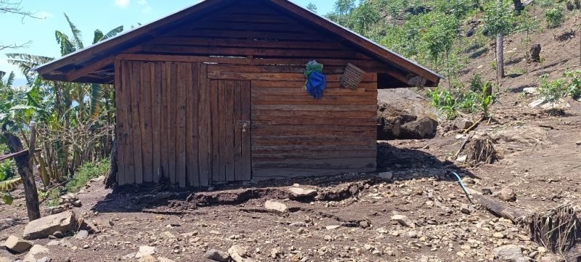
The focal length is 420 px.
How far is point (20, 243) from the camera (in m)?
5.113
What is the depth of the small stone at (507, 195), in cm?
658.6
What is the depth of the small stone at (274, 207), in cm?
670.3
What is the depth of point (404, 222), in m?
6.016
